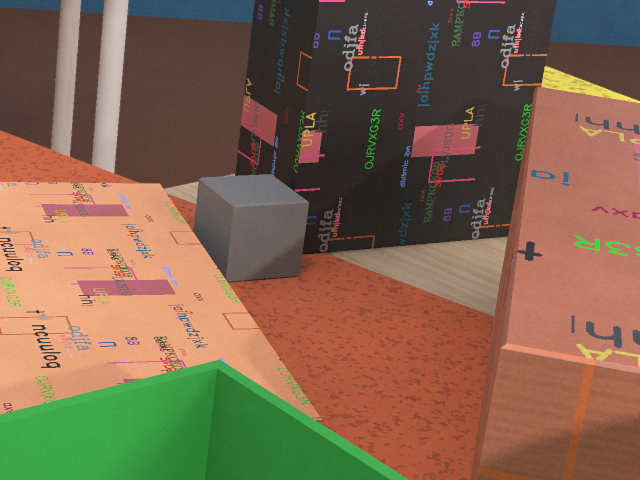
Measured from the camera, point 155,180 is 252.3 centimetres away.
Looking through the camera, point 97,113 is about 184.0 centimetres away.
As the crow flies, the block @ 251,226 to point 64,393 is 11.4 centimetres.
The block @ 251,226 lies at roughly 43.8 centimetres from the camera.
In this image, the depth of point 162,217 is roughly 44.9 centimetres.
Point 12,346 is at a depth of 35.6 centimetres.
